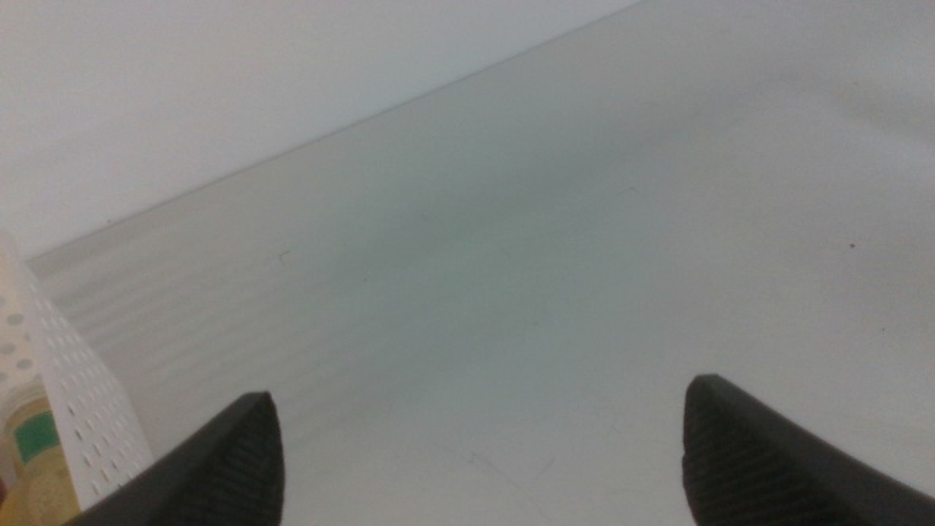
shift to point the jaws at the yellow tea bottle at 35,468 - left by 22.7 cm; down by 15.0 cm
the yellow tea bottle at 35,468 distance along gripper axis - 18.2 cm
